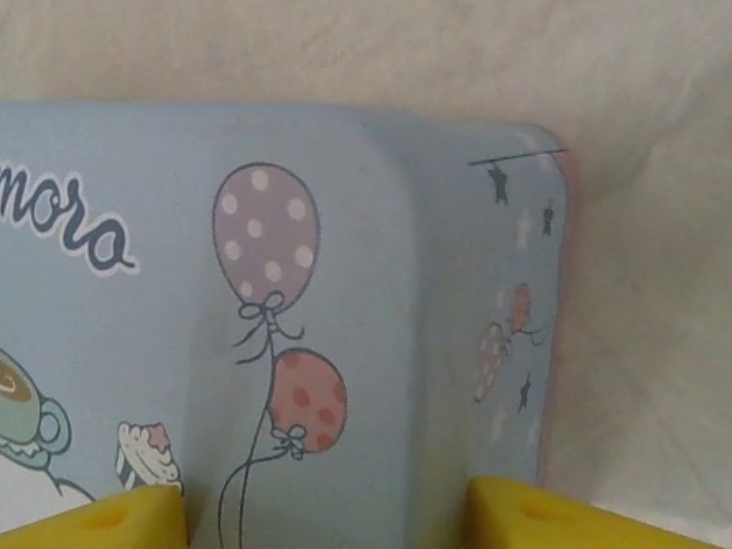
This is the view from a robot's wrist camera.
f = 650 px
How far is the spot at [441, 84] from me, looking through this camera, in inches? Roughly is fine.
Looks like 5 in.

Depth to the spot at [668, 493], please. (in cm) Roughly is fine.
Depth: 13 cm.

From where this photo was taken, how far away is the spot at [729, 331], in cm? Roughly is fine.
The spot at [729, 331] sits about 12 cm away.

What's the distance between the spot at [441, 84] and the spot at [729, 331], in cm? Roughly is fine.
It comes to 7 cm.

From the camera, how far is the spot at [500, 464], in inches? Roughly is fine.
Roughly 4 in.

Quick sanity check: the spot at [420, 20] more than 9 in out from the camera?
No

